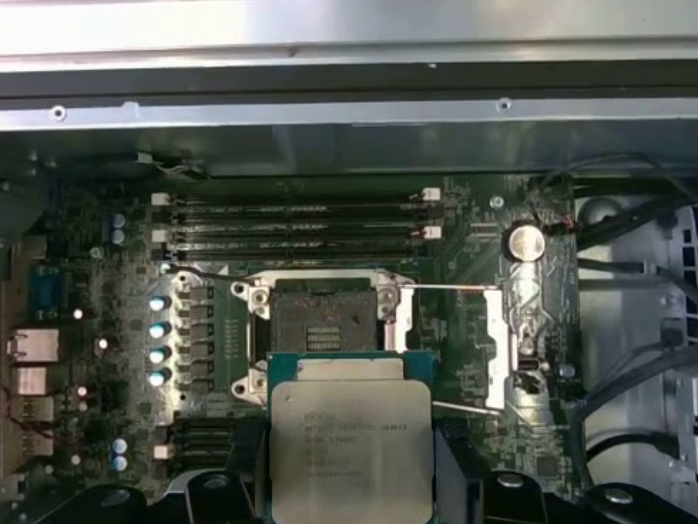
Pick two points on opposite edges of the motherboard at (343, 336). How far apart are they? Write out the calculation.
Physical size ≈ 30.1 cm
Endpoints: (13, 336), (579, 336)
Apparent size = 579 - 13 = 566 px
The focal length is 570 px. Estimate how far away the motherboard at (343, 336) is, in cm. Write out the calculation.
Distance from the camera = focal length · physical size / apparent size = 570 · 30.1 / 566 = 30.3 cm
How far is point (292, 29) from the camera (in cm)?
34.8
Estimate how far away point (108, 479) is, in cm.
30.7
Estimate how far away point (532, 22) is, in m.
0.344
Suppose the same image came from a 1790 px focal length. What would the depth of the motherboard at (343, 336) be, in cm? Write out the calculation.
Distance from the camera = focal length · physical size / apparent size = 1790 · 30.1 / 566 = 95.2 cm
